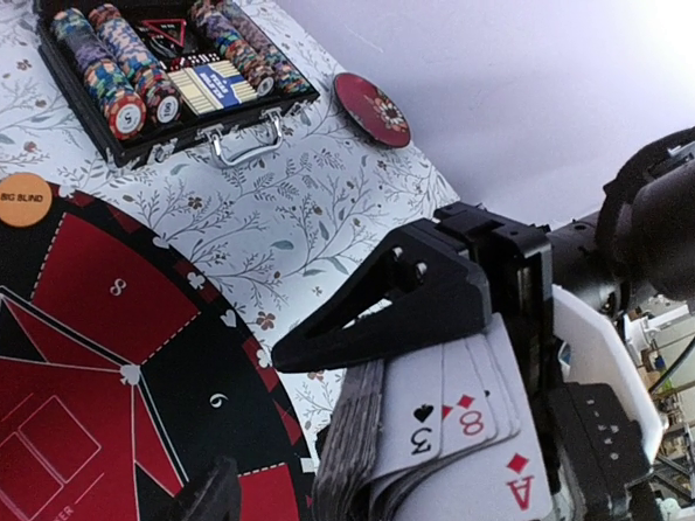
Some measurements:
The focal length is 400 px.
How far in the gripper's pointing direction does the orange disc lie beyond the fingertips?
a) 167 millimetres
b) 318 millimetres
a
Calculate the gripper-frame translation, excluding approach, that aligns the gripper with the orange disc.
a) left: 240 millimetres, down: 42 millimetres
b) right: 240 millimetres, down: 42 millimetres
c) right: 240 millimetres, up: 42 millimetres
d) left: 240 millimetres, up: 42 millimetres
d
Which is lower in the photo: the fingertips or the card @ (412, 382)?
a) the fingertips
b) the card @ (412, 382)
a
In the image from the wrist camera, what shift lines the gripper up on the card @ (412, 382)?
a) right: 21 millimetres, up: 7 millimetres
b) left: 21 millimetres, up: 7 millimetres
a
